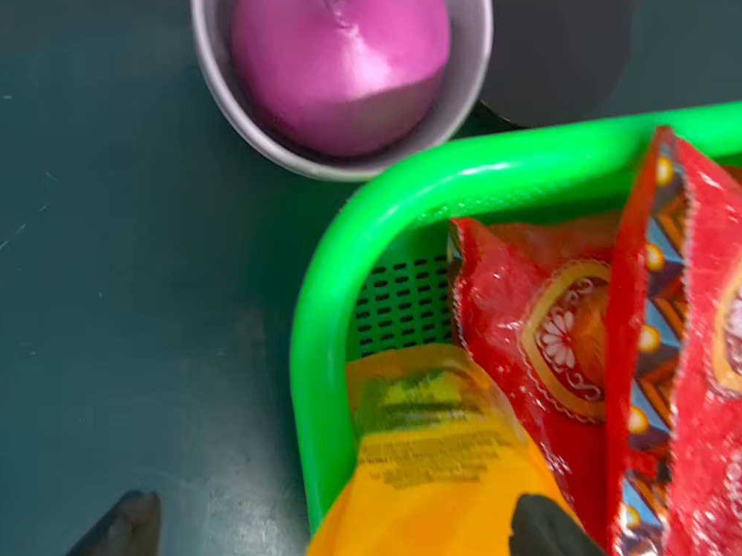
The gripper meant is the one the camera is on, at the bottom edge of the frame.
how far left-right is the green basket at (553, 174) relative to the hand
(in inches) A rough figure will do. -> Right by 3 in
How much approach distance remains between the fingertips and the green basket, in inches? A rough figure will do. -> About 4 in
